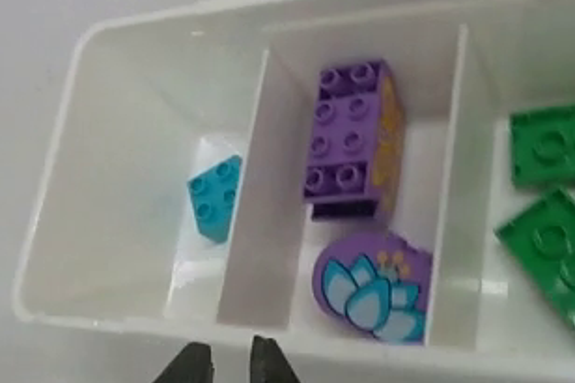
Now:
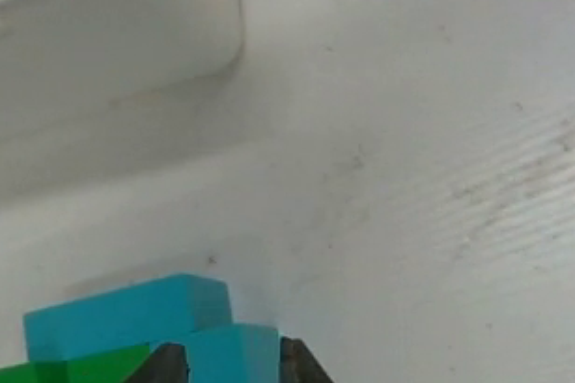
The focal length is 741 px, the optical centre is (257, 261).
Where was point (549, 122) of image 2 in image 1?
out of view
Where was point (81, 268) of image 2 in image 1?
out of view
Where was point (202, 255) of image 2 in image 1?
out of view
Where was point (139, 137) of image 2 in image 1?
out of view
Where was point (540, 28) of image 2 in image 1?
out of view
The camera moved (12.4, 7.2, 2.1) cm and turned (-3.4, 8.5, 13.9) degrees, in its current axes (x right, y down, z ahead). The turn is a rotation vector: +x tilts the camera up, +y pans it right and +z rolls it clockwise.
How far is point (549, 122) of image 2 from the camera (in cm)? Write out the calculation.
Match in image 1: out of view, so can't triangulate
Estimated depth ≈ 22.3 cm
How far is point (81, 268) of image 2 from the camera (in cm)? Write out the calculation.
Match in image 1: out of view, so can't triangulate
Estimated depth ≈ 28.3 cm
